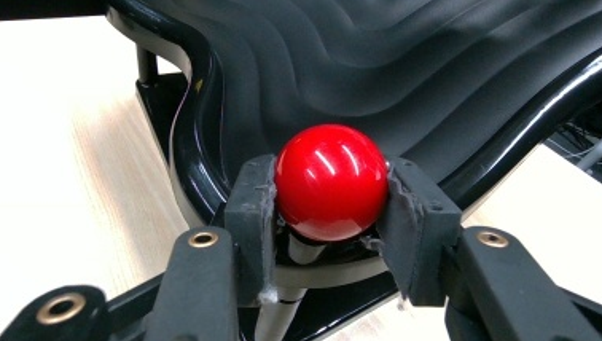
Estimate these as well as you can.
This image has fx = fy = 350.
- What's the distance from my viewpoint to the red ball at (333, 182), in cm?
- 8.4cm.
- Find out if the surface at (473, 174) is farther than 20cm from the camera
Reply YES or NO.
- NO.
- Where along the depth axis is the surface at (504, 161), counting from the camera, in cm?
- 12.3cm.
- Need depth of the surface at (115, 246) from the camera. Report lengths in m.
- 0.216m.
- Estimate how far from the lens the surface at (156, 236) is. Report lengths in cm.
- 22.6cm.
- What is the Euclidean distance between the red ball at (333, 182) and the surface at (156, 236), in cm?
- 18.0cm.
